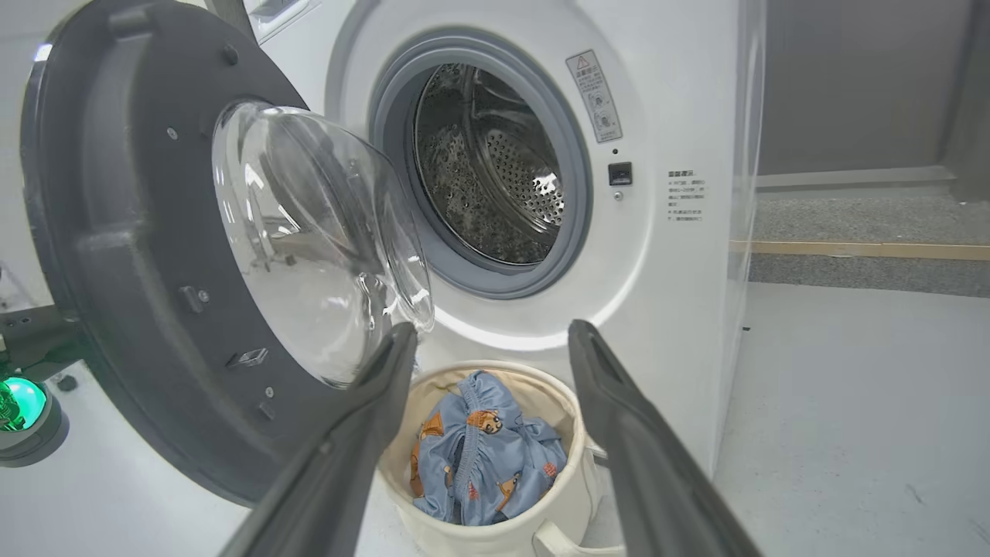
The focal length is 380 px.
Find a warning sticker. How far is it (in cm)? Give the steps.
Location: (593, 93)
Opposite edges: (579, 54), (613, 140)
Apparent span = √((613 − 579)² + (140 − 54)²) = 92 px
Real span ≈ 8.5 cm
Depth = focal length × real span ÷ apparent span = 380 × 8.5 ÷ 92 = 35.1 cm
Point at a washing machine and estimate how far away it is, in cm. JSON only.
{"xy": [681, 101], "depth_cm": 30.9}
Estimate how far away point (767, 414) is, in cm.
62.6
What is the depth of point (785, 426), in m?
0.599
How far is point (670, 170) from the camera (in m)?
0.338
